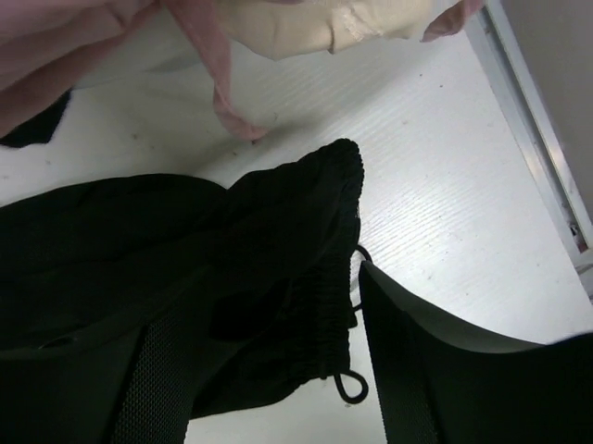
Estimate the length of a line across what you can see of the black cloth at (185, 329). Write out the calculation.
Actual span ≈ 17.3 cm
Opposite edges: (159, 175), (200, 415)
Span in pixels = √((200 - 159)² + (415 - 175)²) = 243 px
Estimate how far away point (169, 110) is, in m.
0.241
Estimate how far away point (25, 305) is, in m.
0.238
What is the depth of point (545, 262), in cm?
29.2
